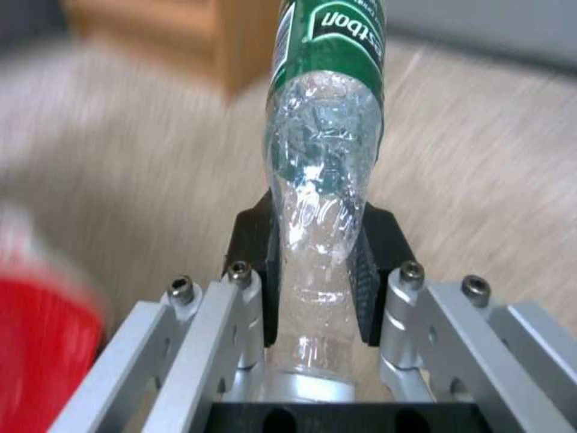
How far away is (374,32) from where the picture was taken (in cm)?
12.1

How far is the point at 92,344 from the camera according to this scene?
15.8 centimetres

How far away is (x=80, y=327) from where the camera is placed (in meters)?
0.16

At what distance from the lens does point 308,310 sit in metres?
0.10

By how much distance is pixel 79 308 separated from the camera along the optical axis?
159 millimetres

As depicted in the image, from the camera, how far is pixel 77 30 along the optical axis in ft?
1.83

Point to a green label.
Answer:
(335, 53)

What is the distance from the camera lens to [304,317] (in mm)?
105
